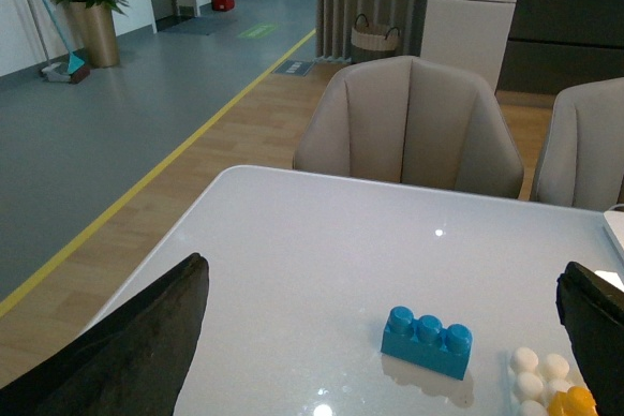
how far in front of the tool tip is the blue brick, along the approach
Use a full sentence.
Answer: To be level with the blue brick, the gripper must still advance 9.1 inches.
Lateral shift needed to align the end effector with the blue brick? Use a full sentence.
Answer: The lateral move that lines the hand up with the blue brick is 3.0 inches to the right.
